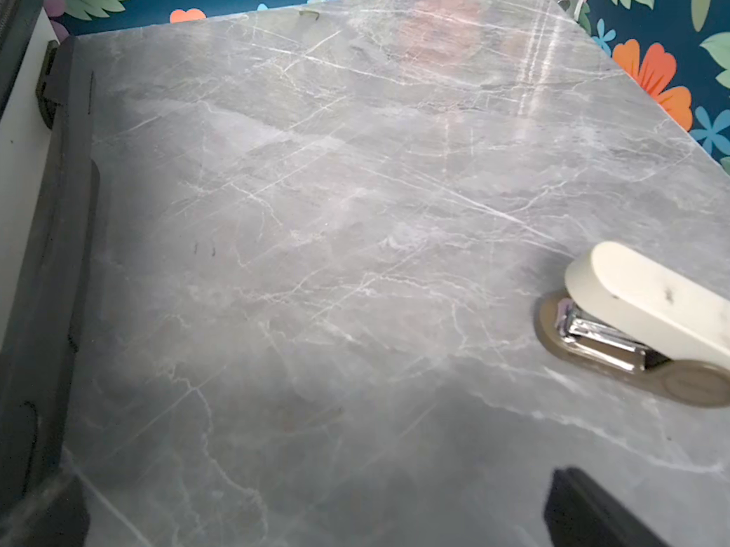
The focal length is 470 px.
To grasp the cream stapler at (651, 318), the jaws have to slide right.
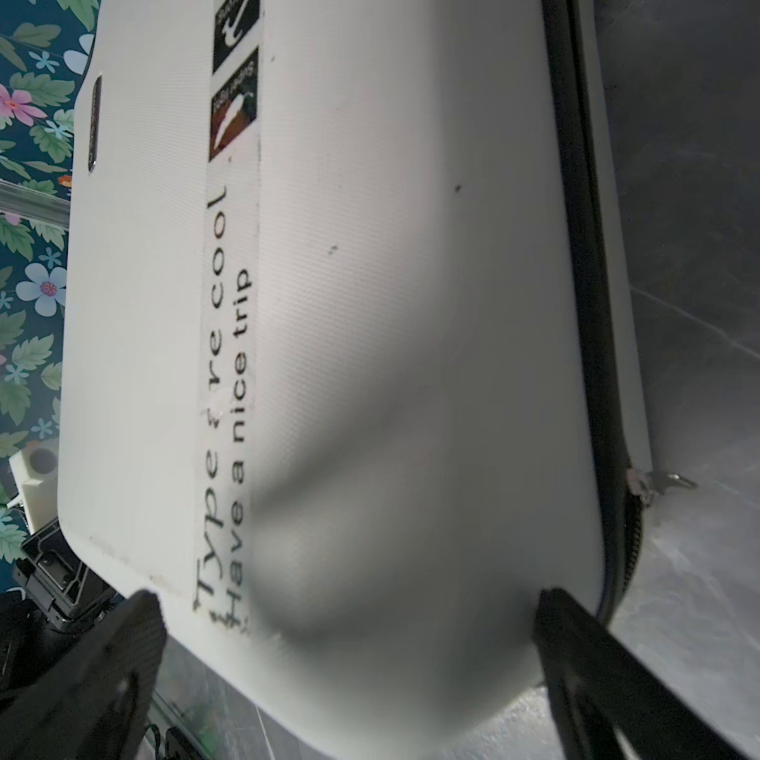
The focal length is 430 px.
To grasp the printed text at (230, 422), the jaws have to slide left.
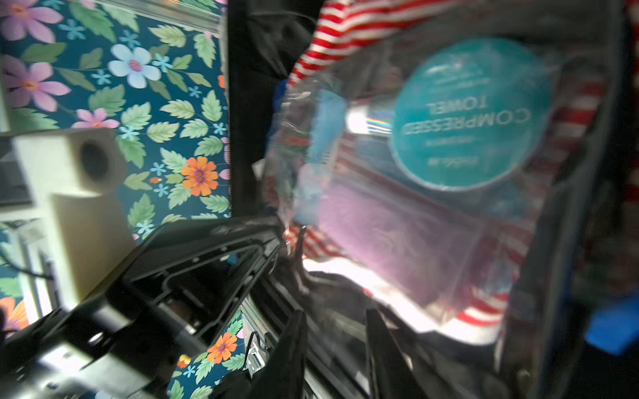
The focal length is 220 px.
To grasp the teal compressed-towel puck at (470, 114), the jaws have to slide right.
